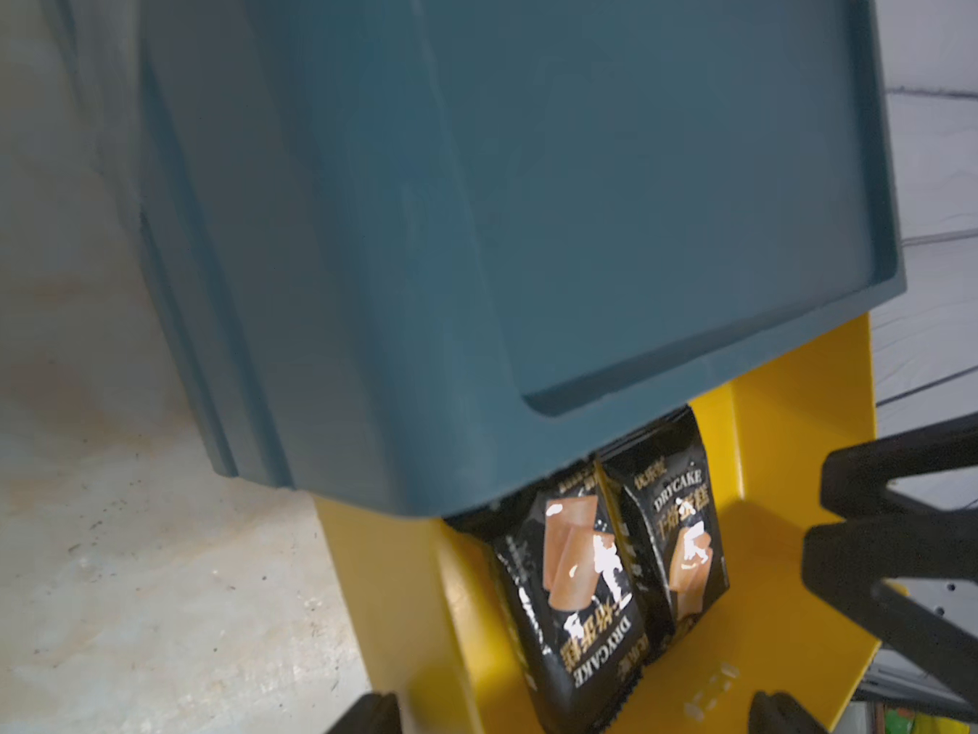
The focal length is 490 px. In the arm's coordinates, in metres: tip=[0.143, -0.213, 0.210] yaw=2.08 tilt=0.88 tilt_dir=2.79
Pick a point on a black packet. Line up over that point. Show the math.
Black packet: pixel (571, 608)
Going straight down, the gripper lands at: (284, 548)
Offset right in the image ≈ 0.035 m
Offset up in the image ≈ 0.002 m
Image right, in the arm's axes = (cos(yaw), sin(yaw)) = (cos(2.08), sin(2.08)) = (-0.487, 0.873)
Image up, in the arm's axes = (-sin(yaw), cos(yaw)) = (-0.873, -0.487)
Move = offset right * image right + offset up * image up = 0.035 * (-0.487, 0.873) + 0.002 * (-0.873, -0.487) = (-0.019, 0.030) m
New position = tip + move = (0.143, -0.213) + (-0.019, 0.030) = (0.124, -0.183) m
Length of the move = sqrt((-0.019)^2 + 0.030^2) = 0.036 m
Lined up already (within 0.02 m)? 0.036 >= 0.02, so no
